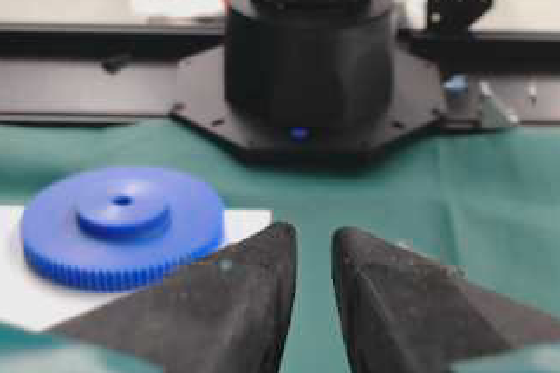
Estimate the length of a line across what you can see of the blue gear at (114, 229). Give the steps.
Actual size ≈ 11.5 cm
Endpoints: (21, 229), (222, 229)
Size in the image = 222 − 21 = 201 px
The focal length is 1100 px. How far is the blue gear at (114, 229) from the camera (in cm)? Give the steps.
Depth = focal length × actual size ÷ size in the image = 1100 × 11.5 ÷ 201 = 62.9 cm
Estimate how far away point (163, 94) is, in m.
0.840
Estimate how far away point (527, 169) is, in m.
0.725
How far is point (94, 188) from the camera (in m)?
0.664
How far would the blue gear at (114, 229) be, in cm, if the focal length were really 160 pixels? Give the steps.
Depth = focal length × actual size ÷ size in the image = 160 × 11.5 ÷ 201 = 9.2 cm
